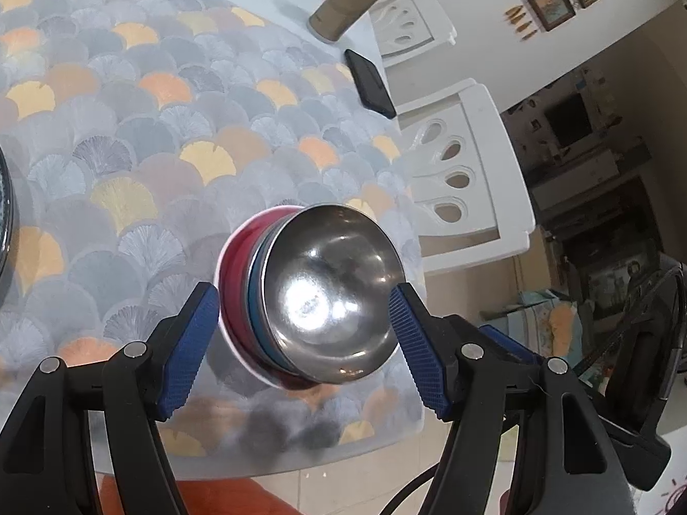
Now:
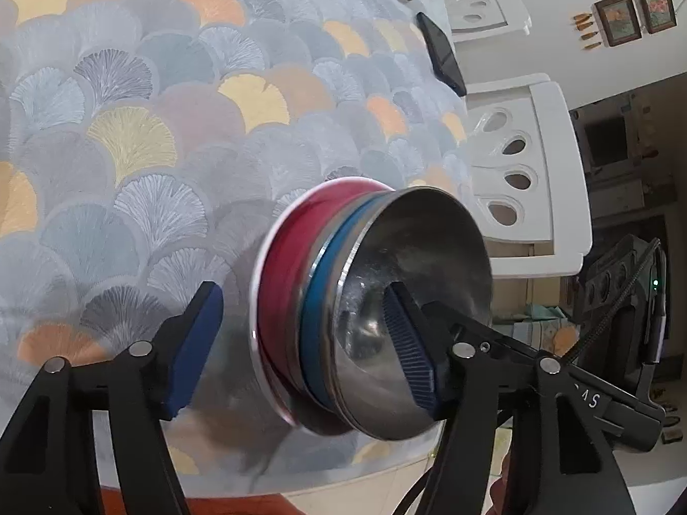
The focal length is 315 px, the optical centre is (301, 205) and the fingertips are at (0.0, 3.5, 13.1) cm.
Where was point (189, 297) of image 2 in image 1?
[181, 305]
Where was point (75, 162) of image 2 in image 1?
[85, 222]
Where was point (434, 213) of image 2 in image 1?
[337, 221]
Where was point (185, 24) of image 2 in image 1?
[147, 108]
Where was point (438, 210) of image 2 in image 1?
[341, 222]
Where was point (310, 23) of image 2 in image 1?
[244, 86]
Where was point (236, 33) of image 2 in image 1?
[187, 108]
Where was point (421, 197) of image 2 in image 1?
[320, 213]
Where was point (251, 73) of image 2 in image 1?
[202, 140]
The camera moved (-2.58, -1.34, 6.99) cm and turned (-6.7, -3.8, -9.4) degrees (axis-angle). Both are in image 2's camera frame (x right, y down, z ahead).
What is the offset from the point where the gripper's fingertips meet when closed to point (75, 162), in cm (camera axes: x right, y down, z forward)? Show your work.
Same point in image 1: (85, 222)
Lens distortion: too large to triangulate
Estimated depth ≈ 13.9 cm
Right of the camera ≈ -12.4 cm
Down from the camera ≈ -2.4 cm
From the fingertips = (right, down, depth) - fingertips = (-12.4, -2.4, 13.9) - (0.0, 3.5, 13.1) = (-12.4, -5.9, 0.8) cm
Is that point where the fingertips would close? no
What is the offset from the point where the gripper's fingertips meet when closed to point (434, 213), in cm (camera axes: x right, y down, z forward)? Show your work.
Same point in image 1: (337, 221)
Lens distortion: too large to triangulate
Estimated depth ≈ 15.1 cm
Right of the camera ≈ 6.8 cm
Down from the camera ≈ 0.4 cm
From the fingertips = (right, down, depth) - fingertips = (6.8, 0.4, 15.1) - (0.0, 3.5, 13.1) = (6.8, -3.1, 2.0) cm
Is that point where the fingertips would close? no
